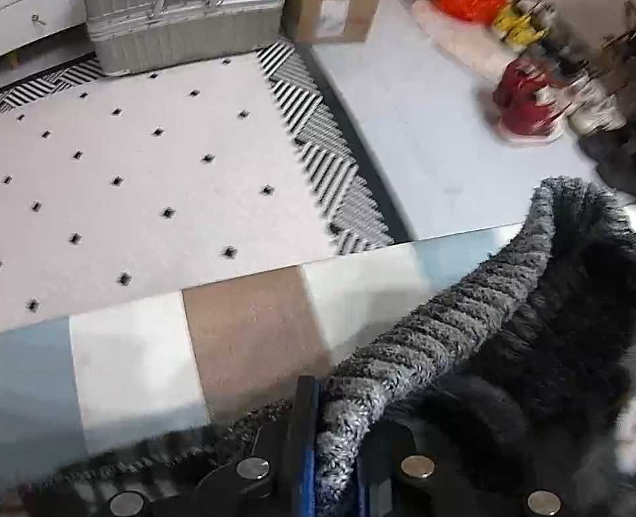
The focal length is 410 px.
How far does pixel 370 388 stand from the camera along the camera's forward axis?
0.345 ft

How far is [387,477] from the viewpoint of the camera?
77 millimetres

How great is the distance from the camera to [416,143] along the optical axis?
878 mm

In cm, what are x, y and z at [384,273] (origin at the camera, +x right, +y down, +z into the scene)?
(4.0, 0.9, 24.2)

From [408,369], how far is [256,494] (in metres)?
0.064

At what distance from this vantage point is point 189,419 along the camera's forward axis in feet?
0.618

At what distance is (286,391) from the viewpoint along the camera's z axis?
0.667ft

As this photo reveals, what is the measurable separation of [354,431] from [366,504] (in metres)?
0.023

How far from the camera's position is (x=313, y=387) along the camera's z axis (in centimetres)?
10.8

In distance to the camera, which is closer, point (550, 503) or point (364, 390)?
point (550, 503)

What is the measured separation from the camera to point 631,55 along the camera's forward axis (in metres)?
0.909

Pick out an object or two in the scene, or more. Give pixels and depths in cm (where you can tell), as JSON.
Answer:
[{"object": "grey knit sweater", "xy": [466, 327], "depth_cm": 12.9}, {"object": "table", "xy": [134, 360]}]

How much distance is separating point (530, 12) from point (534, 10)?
0.046m

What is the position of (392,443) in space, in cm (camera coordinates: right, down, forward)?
(1.7, 4.3, 8.8)

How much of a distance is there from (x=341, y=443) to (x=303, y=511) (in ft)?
0.077

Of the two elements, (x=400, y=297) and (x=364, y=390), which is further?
(x=400, y=297)

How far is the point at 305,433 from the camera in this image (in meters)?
0.089

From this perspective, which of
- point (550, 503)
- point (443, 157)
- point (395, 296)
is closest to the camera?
point (550, 503)
